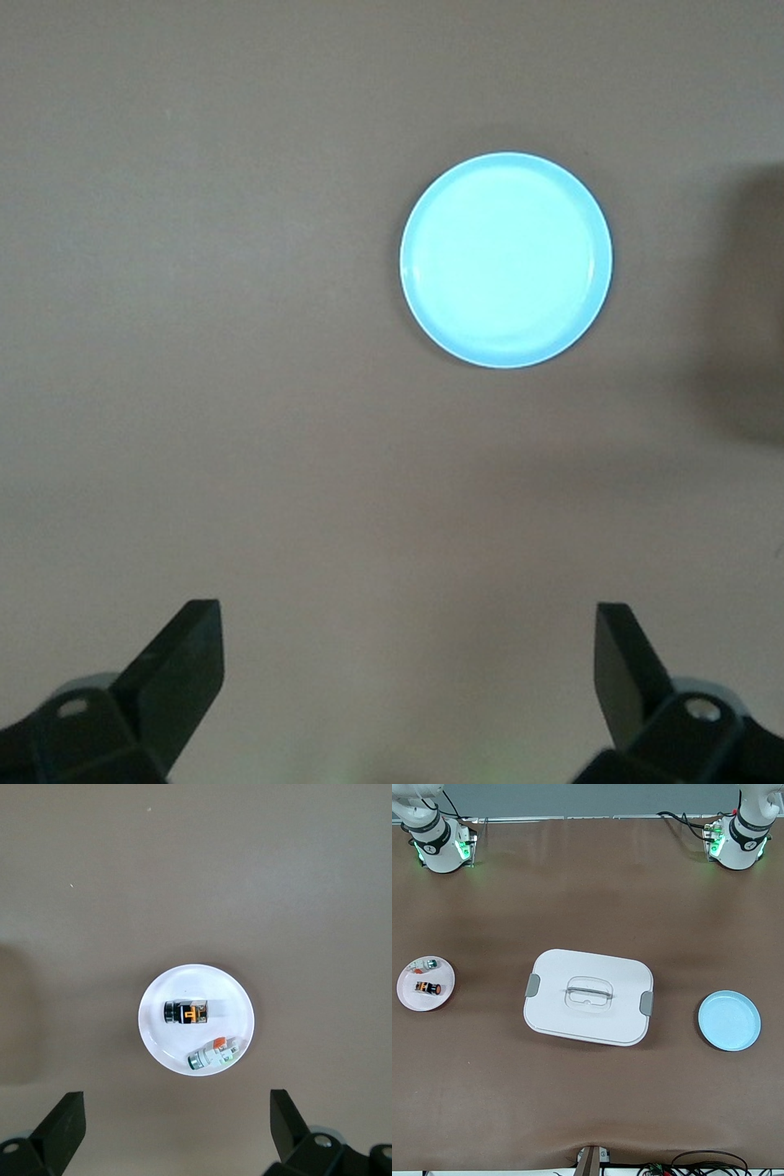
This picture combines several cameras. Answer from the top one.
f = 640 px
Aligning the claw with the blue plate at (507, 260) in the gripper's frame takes 63 mm to the right and 150 mm up.
